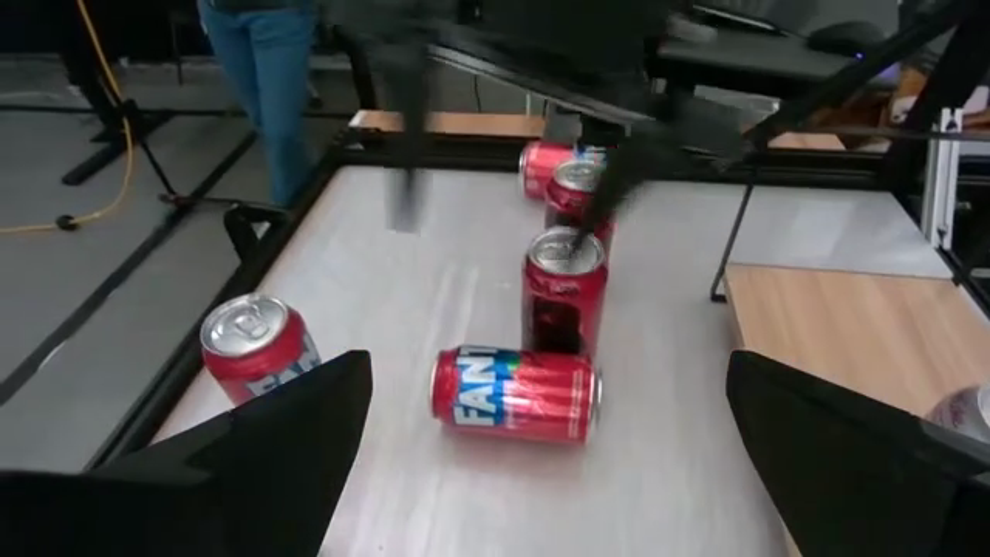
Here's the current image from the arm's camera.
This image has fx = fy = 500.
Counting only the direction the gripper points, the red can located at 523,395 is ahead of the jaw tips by 20.7 centimeters.
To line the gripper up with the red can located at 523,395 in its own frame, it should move 0.6 centimeters to the right and 13.8 centimeters down.
